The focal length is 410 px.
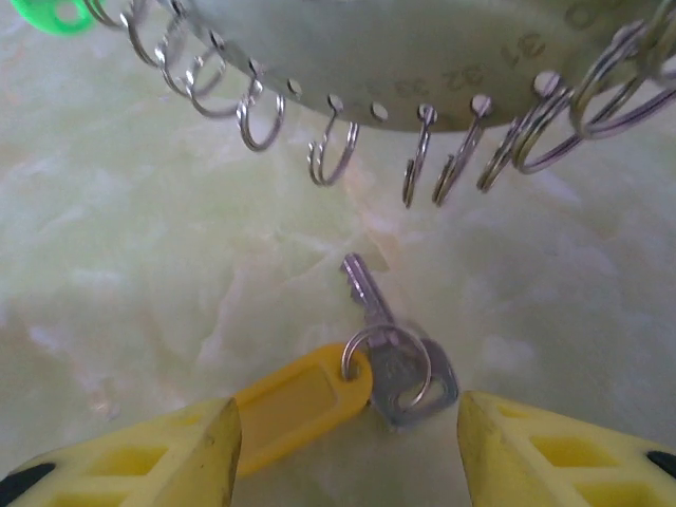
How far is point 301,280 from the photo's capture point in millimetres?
129

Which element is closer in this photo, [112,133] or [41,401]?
[41,401]

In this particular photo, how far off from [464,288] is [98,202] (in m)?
0.131

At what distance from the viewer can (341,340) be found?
12.0cm

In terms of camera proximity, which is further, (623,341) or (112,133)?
(112,133)

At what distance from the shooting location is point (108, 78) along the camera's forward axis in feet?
0.578

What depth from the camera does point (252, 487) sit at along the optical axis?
4.19 inches

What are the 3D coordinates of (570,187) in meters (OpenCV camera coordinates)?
(0.076, -0.022, 0.135)

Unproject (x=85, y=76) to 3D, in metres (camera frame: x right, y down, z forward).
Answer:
(-0.112, -0.078, 0.178)

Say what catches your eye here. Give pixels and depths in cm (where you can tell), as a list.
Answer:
- yellow-headed key (396, 364): 11.5 cm
- keyring (423, 53)
- tabletop (127, 275): 13.6 cm
- green-headed key (48, 16)

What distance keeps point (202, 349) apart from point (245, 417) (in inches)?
1.00

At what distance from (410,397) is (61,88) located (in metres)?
0.190

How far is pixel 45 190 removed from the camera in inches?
6.05

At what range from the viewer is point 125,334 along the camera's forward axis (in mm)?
127

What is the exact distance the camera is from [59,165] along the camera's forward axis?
0.158 metres

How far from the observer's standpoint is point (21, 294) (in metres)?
0.136

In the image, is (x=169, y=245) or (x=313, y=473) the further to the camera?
(x=169, y=245)

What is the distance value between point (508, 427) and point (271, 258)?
0.085 meters
